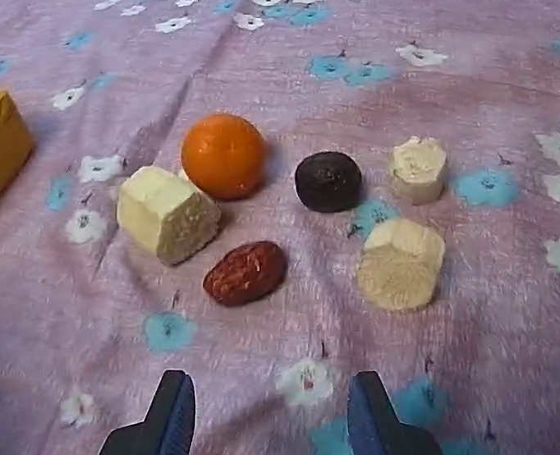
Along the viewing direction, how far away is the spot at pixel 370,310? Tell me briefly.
Its depth is about 169mm.
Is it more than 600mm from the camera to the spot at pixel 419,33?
no
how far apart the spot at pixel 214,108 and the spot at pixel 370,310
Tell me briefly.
Looks like 140mm.
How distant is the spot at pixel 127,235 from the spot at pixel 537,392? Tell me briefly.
The distance is about 170mm.
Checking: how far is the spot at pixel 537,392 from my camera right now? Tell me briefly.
About 139mm.
